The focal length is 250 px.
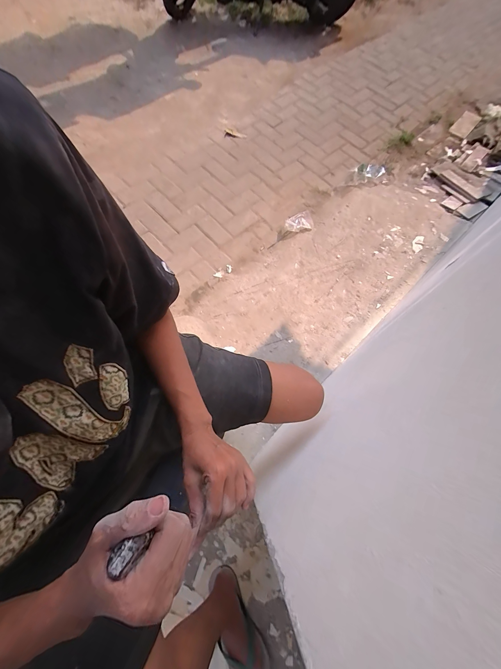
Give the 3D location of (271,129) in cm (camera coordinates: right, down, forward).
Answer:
(14.6, -144.2, 175.6)

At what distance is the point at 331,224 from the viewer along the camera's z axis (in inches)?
56.26

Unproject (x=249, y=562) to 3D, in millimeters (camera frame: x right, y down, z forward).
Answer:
(-3, 680, 744)

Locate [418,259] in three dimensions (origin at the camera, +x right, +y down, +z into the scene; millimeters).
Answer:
(886, -397, 1313)

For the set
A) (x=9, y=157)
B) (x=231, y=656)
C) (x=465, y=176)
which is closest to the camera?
(x=9, y=157)

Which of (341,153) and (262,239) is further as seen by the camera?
(341,153)

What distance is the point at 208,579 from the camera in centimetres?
72.8

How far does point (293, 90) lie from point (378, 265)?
5.241ft

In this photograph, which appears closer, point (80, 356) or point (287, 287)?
point (80, 356)

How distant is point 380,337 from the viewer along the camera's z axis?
3.815 feet

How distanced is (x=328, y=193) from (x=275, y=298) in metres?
0.866

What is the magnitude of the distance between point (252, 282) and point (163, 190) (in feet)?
2.516

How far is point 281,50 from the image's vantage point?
1.952 m

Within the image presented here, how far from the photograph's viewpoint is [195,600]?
704 mm

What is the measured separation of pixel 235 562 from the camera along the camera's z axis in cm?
74.4

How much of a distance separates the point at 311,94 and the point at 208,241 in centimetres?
155.2

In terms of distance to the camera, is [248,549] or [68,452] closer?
[68,452]

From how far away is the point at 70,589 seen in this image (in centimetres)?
18.3

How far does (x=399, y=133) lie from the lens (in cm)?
174.6

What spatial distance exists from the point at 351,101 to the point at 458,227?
4.357ft

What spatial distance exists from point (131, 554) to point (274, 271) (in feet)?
3.925

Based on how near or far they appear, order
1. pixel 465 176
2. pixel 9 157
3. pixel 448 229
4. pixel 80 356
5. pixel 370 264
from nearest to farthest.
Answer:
pixel 9 157
pixel 80 356
pixel 370 264
pixel 448 229
pixel 465 176

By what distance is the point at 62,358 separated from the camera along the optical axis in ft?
0.718
